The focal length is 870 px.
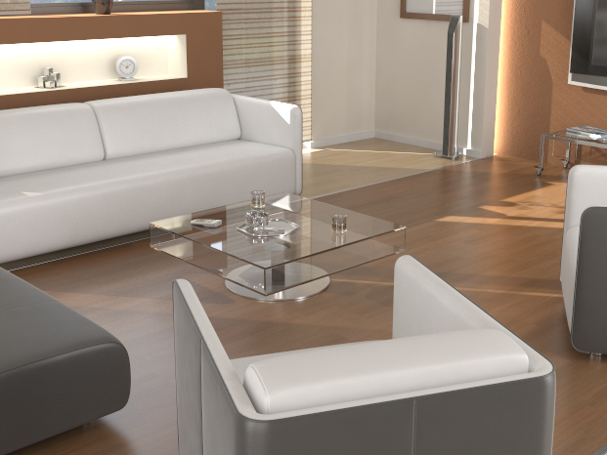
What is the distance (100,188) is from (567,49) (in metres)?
3.86

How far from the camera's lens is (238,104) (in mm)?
5994

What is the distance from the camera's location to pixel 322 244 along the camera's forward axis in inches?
157

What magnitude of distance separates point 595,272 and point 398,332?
1037mm

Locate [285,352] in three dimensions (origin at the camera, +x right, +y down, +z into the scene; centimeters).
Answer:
(-5, 39, 271)

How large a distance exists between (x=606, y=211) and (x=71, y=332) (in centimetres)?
201

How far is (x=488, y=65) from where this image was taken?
22.8 feet

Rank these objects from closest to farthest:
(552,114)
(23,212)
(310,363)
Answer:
(310,363), (23,212), (552,114)

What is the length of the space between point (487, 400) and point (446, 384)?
10cm

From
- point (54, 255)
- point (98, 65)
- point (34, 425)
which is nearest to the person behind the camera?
point (34, 425)

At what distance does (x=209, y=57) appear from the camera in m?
6.47

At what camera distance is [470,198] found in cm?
592

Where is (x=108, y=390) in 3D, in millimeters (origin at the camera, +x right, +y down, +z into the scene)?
(-657, 546, 2980)

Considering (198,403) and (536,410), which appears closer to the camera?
(536,410)

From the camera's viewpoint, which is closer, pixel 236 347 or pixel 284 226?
pixel 236 347

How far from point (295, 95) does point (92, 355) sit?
463 cm

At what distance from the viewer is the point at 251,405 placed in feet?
6.05

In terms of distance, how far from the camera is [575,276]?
137 inches

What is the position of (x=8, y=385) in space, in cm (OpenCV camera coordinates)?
(-90, 48, 273)

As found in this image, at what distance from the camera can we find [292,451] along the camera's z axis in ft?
5.90

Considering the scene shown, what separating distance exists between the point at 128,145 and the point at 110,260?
39.7 inches

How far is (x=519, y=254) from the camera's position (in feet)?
15.7

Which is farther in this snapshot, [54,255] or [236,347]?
[54,255]
